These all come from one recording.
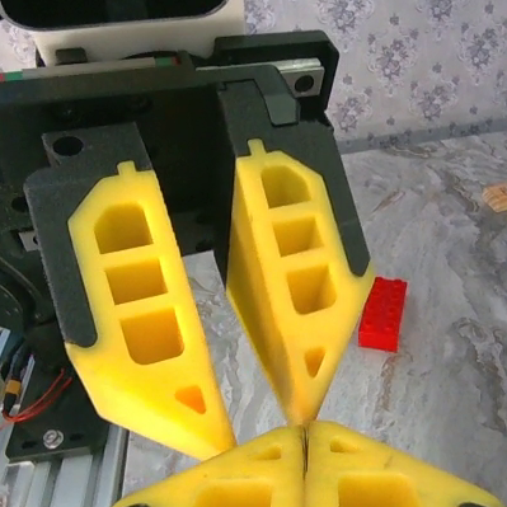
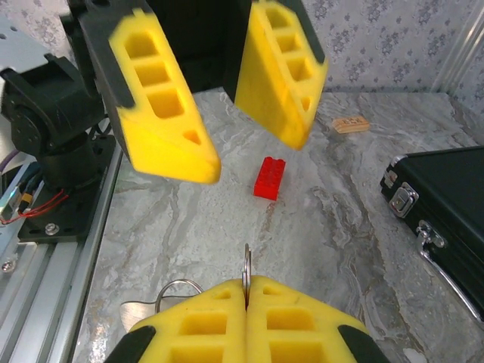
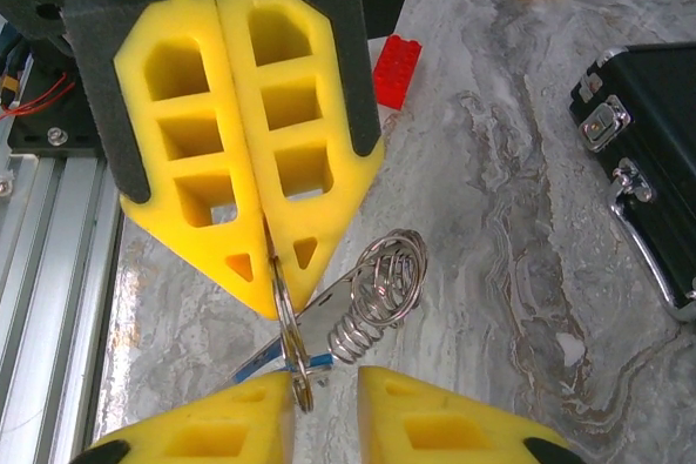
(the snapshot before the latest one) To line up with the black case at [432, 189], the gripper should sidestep right.
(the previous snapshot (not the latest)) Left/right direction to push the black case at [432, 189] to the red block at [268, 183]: left.
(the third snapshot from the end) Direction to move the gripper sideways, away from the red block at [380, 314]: left.
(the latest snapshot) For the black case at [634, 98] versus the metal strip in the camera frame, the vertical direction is up.
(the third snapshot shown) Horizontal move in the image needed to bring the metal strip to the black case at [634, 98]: right.
